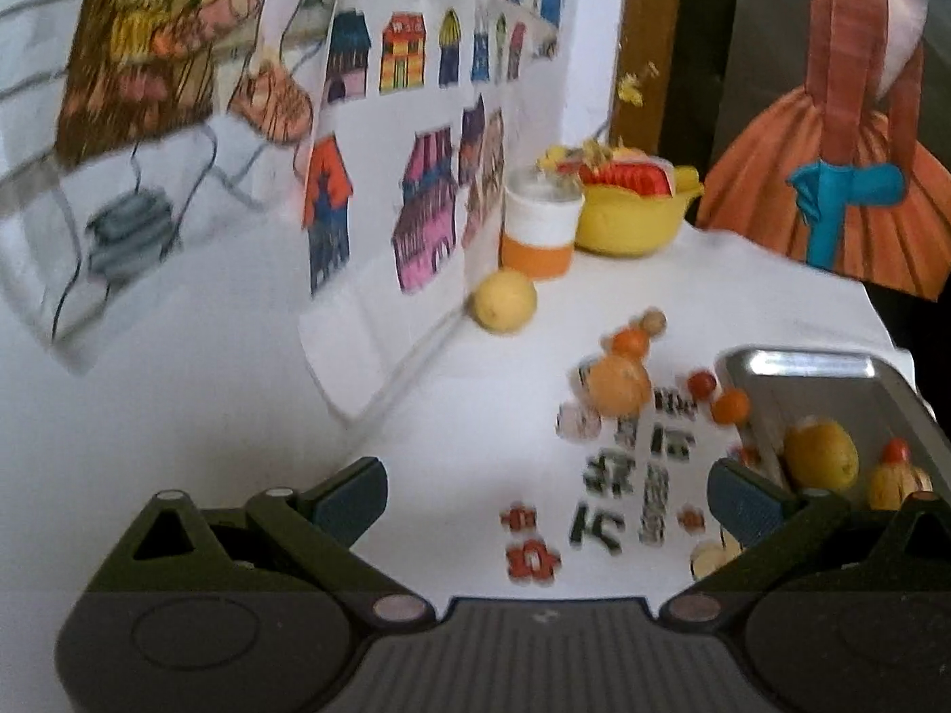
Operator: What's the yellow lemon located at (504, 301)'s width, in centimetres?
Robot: ~5.7 centimetres
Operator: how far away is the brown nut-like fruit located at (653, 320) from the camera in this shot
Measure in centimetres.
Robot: ~47.1 centimetres
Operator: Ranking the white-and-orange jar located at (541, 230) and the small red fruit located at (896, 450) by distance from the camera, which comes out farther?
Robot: The white-and-orange jar
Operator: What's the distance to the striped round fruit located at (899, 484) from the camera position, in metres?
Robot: ~0.276 metres
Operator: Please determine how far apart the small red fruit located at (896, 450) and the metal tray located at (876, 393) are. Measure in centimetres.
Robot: ~10.7 centimetres
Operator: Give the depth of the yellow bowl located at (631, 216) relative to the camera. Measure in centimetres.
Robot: ~56.5 centimetres
